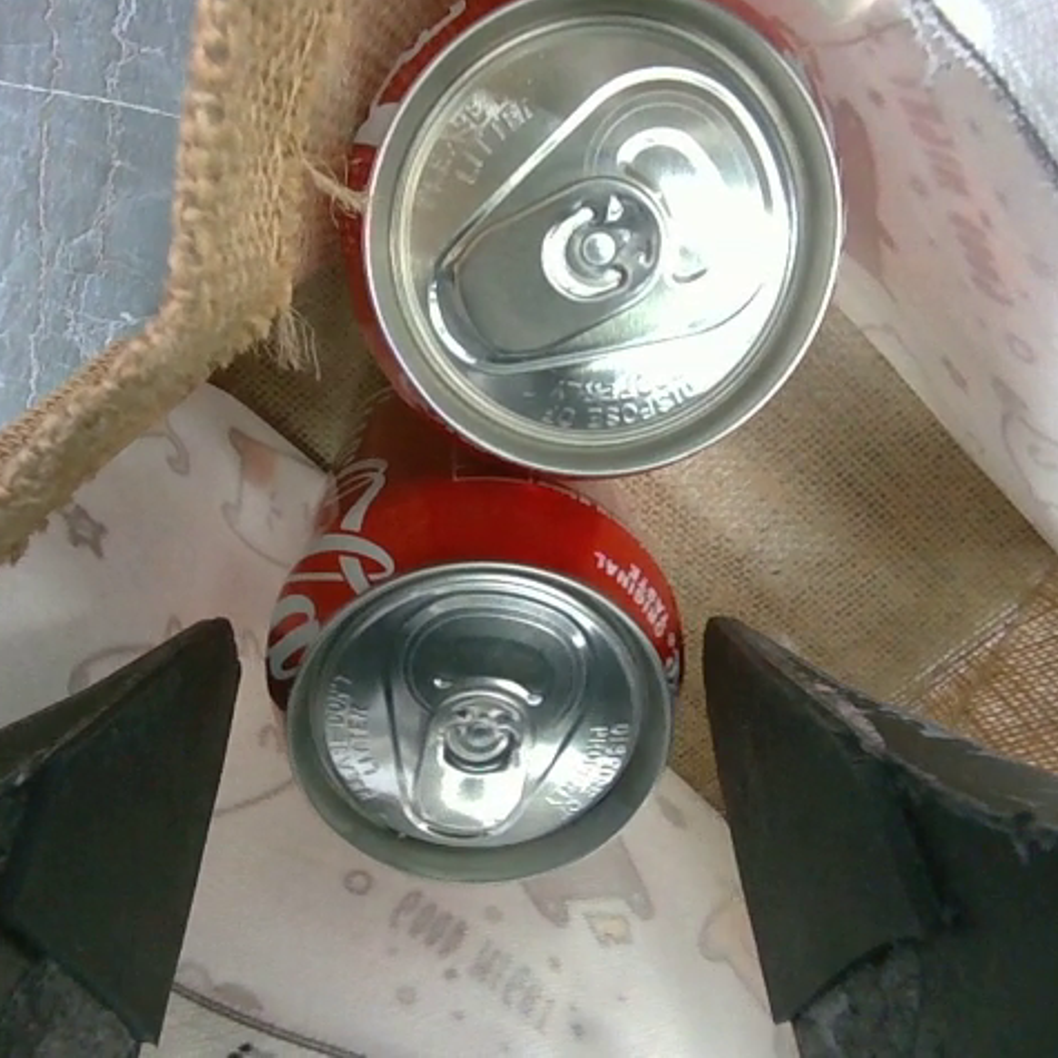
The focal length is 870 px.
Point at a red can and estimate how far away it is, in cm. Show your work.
Position in the image: (477, 635)
Opposite edges: (291, 577), (661, 768)
Span in the image = √((661 − 291)² + (768 − 577)²) = 416 px
Physical span ≈ 5.7 cm
Distance from the camera = focal length × physical span ÷ span in the image = 870 × 5.7 ÷ 416 = 11.9 cm
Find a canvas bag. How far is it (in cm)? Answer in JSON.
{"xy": [809, 529], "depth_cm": 22.4}
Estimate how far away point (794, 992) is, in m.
0.107
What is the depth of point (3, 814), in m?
0.077
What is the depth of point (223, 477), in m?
0.191
